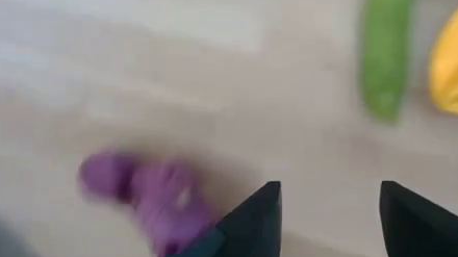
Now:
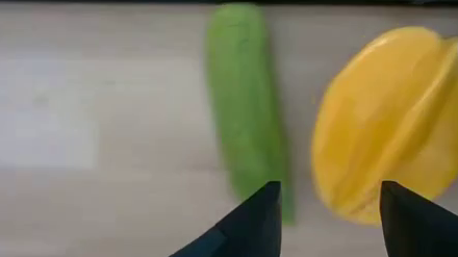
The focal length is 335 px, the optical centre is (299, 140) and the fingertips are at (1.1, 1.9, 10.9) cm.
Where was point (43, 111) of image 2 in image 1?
[235, 6]
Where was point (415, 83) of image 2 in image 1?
out of view
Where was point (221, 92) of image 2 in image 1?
[369, 15]
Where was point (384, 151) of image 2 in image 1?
out of view
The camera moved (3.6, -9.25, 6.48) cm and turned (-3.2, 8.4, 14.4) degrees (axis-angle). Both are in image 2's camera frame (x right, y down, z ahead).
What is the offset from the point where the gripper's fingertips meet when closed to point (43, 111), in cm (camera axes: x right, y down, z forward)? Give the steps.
In image 1: (235, 6)
Lens distortion: small
Corrected for the turn = (235, 6) rotated by (3.2, -8.4, -14.4) degrees = (144, 5)
Disparity in y = 5 − 111 = -106 px
Pixels from centre = 5 − 140 = -135 px
Depth = (focal length × move down − pixels from centre × move ahead) / disparity = (335 × (-9.25) − (-135) × 6.48) / (-106) = (-3098.75 − (-874.8)) / (-106) = -2223.95 / (-106) = 21.0 cm
Right of the camera ≈ -16.4 cm
Down from the camera ≈ -1.8 cm
Offset = (right, down, depth) − fingertips = (-16.4, -1.8, 21.0) − (1.1, 1.9, 10.9) = (-17.5, -3.7, 10.1) cm
Between the fingers? no
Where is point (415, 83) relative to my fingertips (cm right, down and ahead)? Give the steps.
In image 1: out of view, so can't triangulate
Depth by eye ≈ 14.8 cm
Right of the camera = (x − centre x) × depth / focal length = (415 − 299) × 14.8 / 335 = 5.1 cm
Down from the camera = (y − centre y) × depth / focal length = (83 − 140) × 14.8 / 335 = -2.5 cm
Offset = (right, down, depth) − fingertips = (5.1, -2.5, 14.8) − (1.1, 1.9, 10.9) = (4.0, -4.4, 3.9) cm
Between the fingers? no
